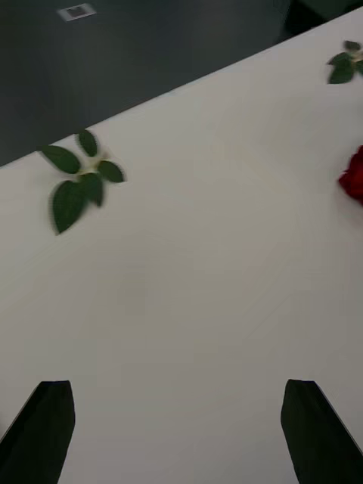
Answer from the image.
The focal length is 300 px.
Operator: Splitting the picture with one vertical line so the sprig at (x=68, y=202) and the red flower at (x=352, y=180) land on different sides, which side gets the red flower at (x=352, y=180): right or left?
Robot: right
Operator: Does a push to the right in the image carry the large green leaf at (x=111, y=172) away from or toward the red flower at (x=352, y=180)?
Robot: toward
